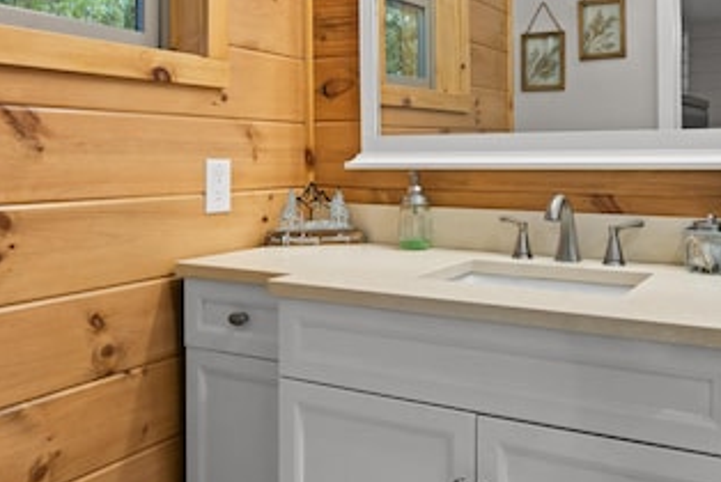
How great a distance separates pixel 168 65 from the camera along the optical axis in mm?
1564

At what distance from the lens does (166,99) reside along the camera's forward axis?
1.60 m

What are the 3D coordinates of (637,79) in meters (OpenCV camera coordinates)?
(0.61, -0.35, 1.49)

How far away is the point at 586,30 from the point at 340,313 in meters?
0.84

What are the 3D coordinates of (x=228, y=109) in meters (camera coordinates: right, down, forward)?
(-0.31, -0.32, 1.75)

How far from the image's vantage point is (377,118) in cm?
188

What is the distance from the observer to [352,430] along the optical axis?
4.42 feet

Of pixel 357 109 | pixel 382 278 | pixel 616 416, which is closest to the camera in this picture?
pixel 616 416

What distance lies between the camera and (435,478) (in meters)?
1.26

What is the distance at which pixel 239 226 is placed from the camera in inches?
71.7

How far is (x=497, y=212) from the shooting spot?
1729 millimetres

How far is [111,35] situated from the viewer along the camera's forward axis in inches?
63.0

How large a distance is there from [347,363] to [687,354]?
0.59 m

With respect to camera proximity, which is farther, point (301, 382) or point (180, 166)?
point (180, 166)

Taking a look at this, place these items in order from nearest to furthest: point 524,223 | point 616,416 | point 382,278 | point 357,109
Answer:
1. point 616,416
2. point 382,278
3. point 524,223
4. point 357,109

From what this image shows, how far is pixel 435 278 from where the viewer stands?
1474mm

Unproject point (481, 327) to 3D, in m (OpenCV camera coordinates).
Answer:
(0.20, 0.14, 1.18)

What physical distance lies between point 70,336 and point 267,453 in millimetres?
455

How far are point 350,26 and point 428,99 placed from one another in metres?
0.33

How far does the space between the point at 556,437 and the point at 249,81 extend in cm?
114

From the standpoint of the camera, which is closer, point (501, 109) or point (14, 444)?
point (14, 444)

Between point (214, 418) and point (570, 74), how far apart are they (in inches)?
43.0

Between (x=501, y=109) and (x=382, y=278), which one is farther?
(x=501, y=109)
